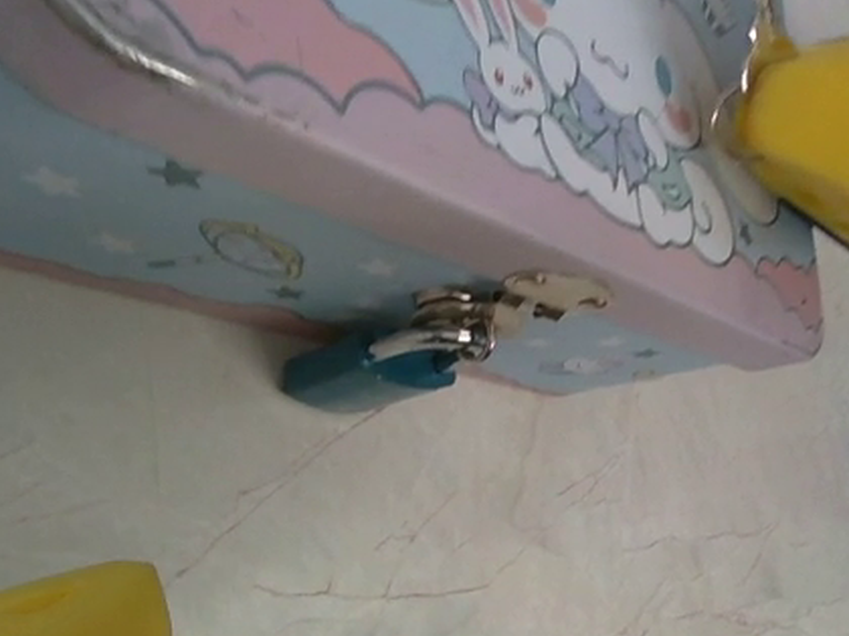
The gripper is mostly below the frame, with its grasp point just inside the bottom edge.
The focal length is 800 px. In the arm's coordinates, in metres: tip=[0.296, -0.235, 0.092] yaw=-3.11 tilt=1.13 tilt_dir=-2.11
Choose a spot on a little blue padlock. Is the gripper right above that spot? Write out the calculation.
Little blue padlock: at (362, 368)
Where the gripper would land: (203, 622)
Offset right in the image ~ 0.010 m
Offset up in the image ~ 0.044 m
Image right, in the arm's axes = (cos(yaw), sin(yaw)) = (cos(-3.11), sin(-3.11)) = (-1.000, -0.032)
Image up, in the arm's axes = (-sin(yaw), cos(yaw)) = (0.032, -1.000)
Move = offset right * image right + offset up * image up = 0.010 * (-1.000, -0.032) + 0.044 * (0.032, -1.000) = (-0.009, -0.044) m
Goal = tip + move = (0.296, -0.235) + (-0.009, -0.044) = (0.287, -0.279) m
Length of the move = sqrt((-0.009)**2 + (-0.044)**2) = 0.045 m
Lined up (within 0.02 m)? 0.045 >= 0.02, so no
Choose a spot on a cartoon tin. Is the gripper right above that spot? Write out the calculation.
Cartoon tin: at (393, 21)
Where the gripper would land: (203, 622)
Offset right in the image ~ -0.028 m, ignoring height (the point only appears right of the landing spot because of the viewpoint)
Offset up in the image ~ 0.067 m
Image right, in the arm's axes = (cos(yaw), sin(yaw)) = (cos(-3.11), sin(-3.11)) = (-1.000, -0.032)
Image up, in the arm's axes = (-sin(yaw), cos(yaw)) = (0.032, -1.000)
Move = offset right * image right + offset up * image up = -0.028 * (-1.000, -0.032) + 0.067 * (0.032, -1.000) = (0.030, -0.066) m
Goal = tip + move = (0.296, -0.235) + (0.030, -0.066) = (0.326, -0.301) m
Length of the move = sqrt(0.030**2 + (-0.066)**2) = 0.072 m
Lined up (within 0.02 m)? 0.072 >= 0.02, so no
